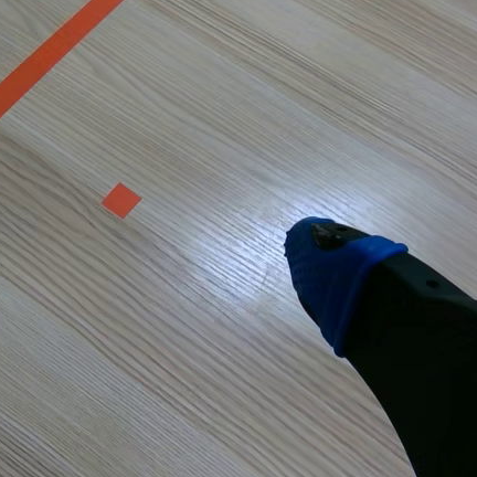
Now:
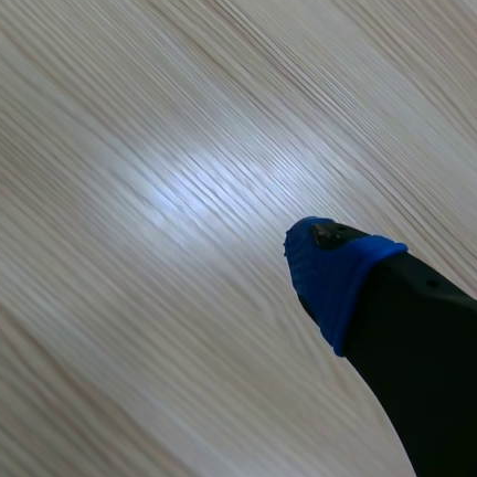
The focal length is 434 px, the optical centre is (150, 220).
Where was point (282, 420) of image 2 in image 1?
hidden
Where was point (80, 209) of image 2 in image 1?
[227, 192]
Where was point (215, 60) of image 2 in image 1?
[293, 88]
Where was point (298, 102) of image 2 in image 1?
[357, 106]
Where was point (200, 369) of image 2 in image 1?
hidden
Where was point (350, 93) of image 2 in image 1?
[392, 95]
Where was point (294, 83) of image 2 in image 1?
[350, 95]
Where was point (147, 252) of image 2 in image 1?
[278, 215]
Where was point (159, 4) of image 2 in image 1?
[248, 60]
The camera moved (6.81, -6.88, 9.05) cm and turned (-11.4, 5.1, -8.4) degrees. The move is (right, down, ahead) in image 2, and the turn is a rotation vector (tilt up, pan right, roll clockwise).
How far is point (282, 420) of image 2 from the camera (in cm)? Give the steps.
Same point in image 1: hidden, so can't triangulate
Depth by eye ≈ 21.9 cm
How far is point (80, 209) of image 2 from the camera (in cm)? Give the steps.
Same point in image 1: (227, 192)
Lens distortion: small
Without the rotation = (227, 192) rotated by (11.4, -5.1, 8.4) degrees = (199, 113)
Parallax in x = 199 − 80 = 119 px
Pixels from centre = 199 − 150 = 49 px
Depth = (focal length × move right − pixels from centre × move ahead) / parallax = (434 × 6.81 − 49 × 9.05) / 119 = (2955.54 − 443.45) / 119 = 2512.09 / 119 = 21.1 cm
